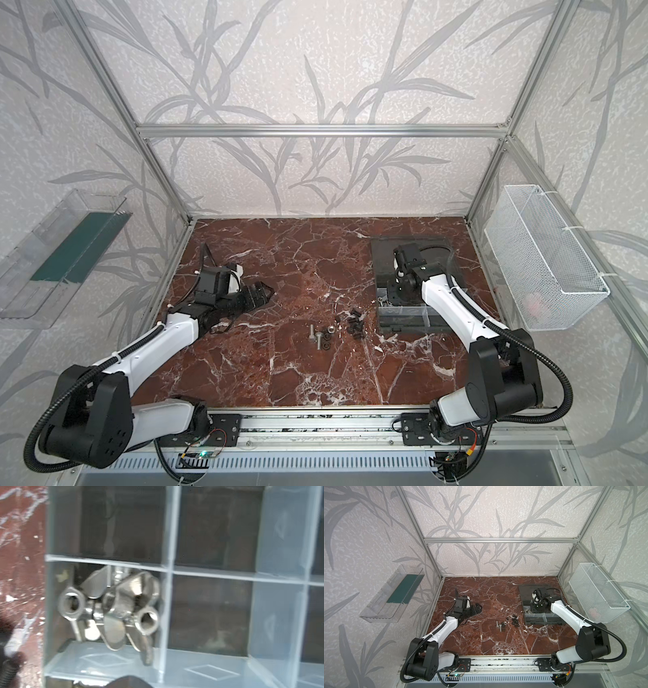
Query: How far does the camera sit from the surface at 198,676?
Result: Estimated at 153 mm.
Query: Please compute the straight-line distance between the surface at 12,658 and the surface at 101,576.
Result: About 113 mm apart.
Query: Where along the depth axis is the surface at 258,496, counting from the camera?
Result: 183 mm, roughly.
